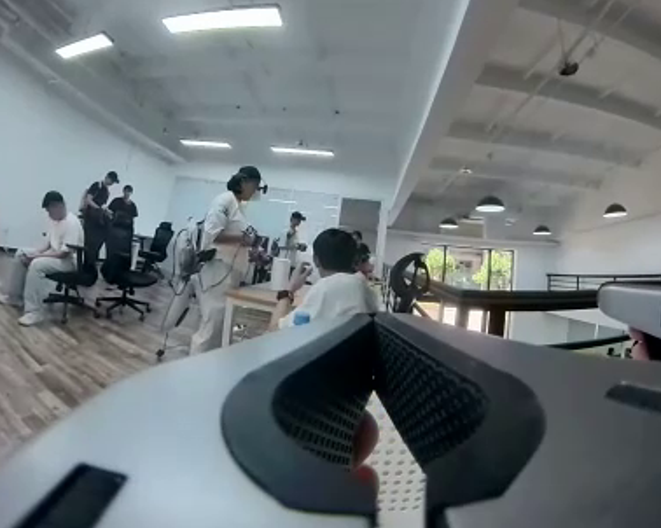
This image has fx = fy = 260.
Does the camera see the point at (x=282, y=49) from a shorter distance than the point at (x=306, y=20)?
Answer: No
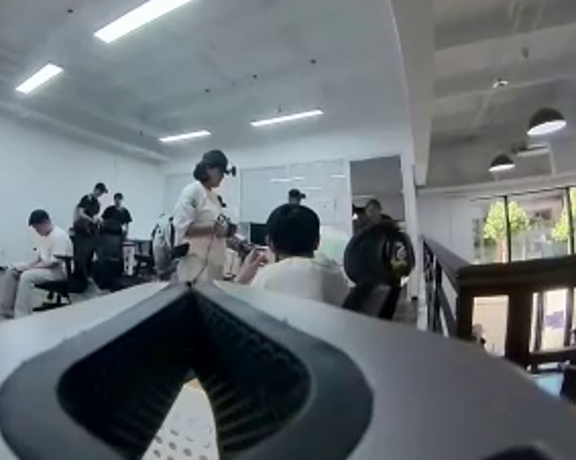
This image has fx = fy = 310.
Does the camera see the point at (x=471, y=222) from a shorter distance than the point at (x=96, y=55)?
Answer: No
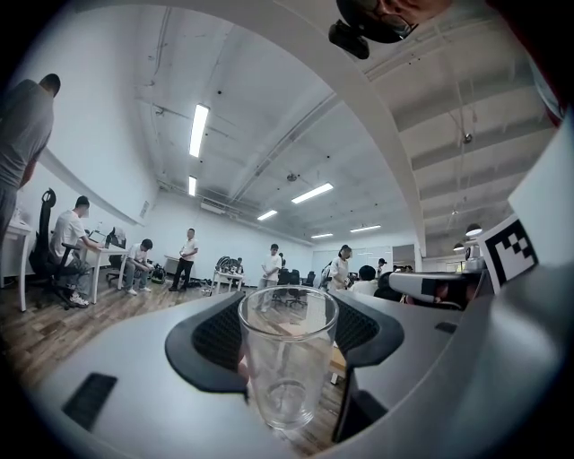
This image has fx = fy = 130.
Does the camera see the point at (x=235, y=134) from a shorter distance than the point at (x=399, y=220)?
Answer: Yes
